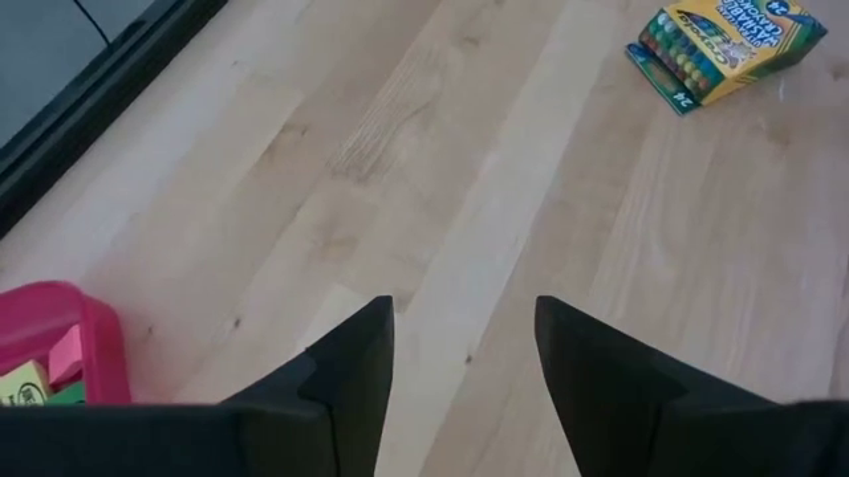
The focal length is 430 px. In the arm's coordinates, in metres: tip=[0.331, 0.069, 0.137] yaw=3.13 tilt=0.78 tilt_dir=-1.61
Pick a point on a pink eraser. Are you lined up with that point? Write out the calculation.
Pink eraser: at (66, 353)
Going straight down, the gripper lands at: (440, 382)
Error right in the image: about -0.198 m
Error up in the image: about 0.013 m
Image right, in the arm's axes = (cos(yaw), sin(yaw)) = (cos(3.13), sin(3.13)) = (-1.000, 0.012)
Image up, in the arm's axes = (-sin(yaw), cos(yaw)) = (-0.012, -1.000)
Move = error right * image right + error up * image up = -0.198 * (-1.000, 0.012) + 0.013 * (-0.012, -1.000) = (0.198, -0.015) m
Target = tip + move = (0.331, 0.069) + (0.198, -0.015) = (0.529, 0.054) m
Length of the move = sqrt(0.198^2 + (-0.015)^2) = 0.199 m
Lined up (within 0.02 m)? 0.199 >= 0.02, so no
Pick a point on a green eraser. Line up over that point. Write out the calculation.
Green eraser: at (72, 392)
Going straight down, the gripper lands at: (440, 382)
Error right in the image: about -0.198 m
Error up in the image: about -0.006 m
Image right, in the arm's axes = (cos(yaw), sin(yaw)) = (cos(3.13), sin(3.13)) = (-1.000, 0.012)
Image up, in the arm's axes = (-sin(yaw), cos(yaw)) = (-0.012, -1.000)
Move = error right * image right + error up * image up = -0.198 * (-1.000, 0.012) + (-0.006) * (-0.012, -1.000) = (0.198, 0.004) m
Target = tip + move = (0.331, 0.069) + (0.198, 0.004) = (0.529, 0.073) m
Length of the move = sqrt(0.198^2 + 0.004^2) = 0.198 m
Lined up already (within 0.02 m)? 0.198 >= 0.02, so no
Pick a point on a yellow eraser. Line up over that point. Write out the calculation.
Yellow eraser: at (24, 390)
Going straight down, the gripper lands at: (440, 382)
Error right in the image: about -0.226 m
Error up in the image: about -0.005 m
Image right, in the arm's axes = (cos(yaw), sin(yaw)) = (cos(3.13), sin(3.13)) = (-1.000, 0.012)
Image up, in the arm's axes = (-sin(yaw), cos(yaw)) = (-0.012, -1.000)
Move = error right * image right + error up * image up = -0.226 * (-1.000, 0.012) + (-0.005) * (-0.012, -1.000) = (0.226, 0.002) m
Target = tip + move = (0.331, 0.069) + (0.226, 0.002) = (0.557, 0.071) m
Length of the move = sqrt(0.226^2 + 0.002^2) = 0.226 m
Lined up already (within 0.02 m)? 0.226 >= 0.02, so no
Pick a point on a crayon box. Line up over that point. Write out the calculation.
Crayon box: at (714, 44)
Going straight down, the gripper lands at: (440, 382)
Error right in the image: about 0.195 m
Error up in the image: about 0.222 m
Image right, in the arm's axes = (cos(yaw), sin(yaw)) = (cos(3.13), sin(3.13)) = (-1.000, 0.012)
Image up, in the arm's axes = (-sin(yaw), cos(yaw)) = (-0.012, -1.000)
Move = error right * image right + error up * image up = 0.195 * (-1.000, 0.012) + 0.222 * (-0.012, -1.000) = (-0.198, -0.220) m
Target = tip + move = (0.331, 0.069) + (-0.198, -0.220) = (0.133, -0.151) m
Length of the move = sqrt((-0.198)^2 + (-0.220)^2) = 0.296 m
Lined up already (within 0.02 m)? 0.296 >= 0.02, so no
